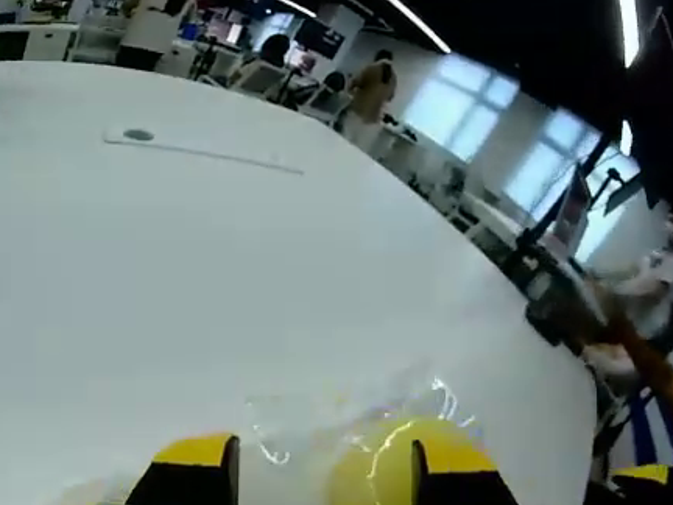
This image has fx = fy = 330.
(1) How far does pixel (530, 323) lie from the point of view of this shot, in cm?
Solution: 51.6 centimeters.
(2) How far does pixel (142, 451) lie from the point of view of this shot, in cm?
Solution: 10.1 centimeters.
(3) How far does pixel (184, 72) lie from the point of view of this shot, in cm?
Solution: 231.5 centimeters.
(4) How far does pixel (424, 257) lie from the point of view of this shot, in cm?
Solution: 46.4 centimeters.
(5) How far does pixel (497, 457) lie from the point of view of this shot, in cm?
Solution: 20.1 centimeters.
